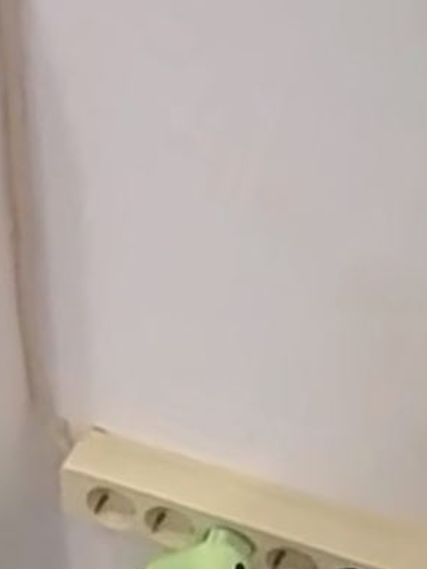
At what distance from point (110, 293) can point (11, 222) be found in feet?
0.343

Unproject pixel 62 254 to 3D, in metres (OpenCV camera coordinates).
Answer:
(-0.108, -0.021, 0.799)

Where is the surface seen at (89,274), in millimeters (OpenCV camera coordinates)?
(-89, -8, 796)

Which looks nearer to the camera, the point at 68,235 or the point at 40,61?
the point at 40,61

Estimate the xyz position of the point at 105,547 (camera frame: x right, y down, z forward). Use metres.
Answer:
(-0.088, 0.214, 0.917)

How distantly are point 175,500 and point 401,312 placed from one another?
0.700 ft

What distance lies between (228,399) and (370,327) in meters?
0.148

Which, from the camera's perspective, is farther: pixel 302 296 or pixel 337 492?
pixel 337 492

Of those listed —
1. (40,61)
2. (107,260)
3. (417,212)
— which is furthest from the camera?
(107,260)

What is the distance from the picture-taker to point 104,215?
29.42 inches

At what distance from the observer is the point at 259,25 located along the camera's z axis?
51.7cm

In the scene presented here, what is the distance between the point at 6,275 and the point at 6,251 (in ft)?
0.078

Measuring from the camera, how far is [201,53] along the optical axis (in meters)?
0.571

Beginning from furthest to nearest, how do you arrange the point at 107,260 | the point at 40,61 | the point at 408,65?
the point at 107,260, the point at 40,61, the point at 408,65

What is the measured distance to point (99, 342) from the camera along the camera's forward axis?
2.732 ft

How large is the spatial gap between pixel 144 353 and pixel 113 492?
10.1cm

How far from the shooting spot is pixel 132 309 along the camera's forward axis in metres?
0.796

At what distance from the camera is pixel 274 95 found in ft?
1.859

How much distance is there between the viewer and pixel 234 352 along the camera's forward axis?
30.47 inches

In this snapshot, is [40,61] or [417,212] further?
[40,61]

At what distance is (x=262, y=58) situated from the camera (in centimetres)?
54.0

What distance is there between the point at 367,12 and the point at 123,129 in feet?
0.813

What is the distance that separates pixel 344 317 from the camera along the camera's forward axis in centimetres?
70.1
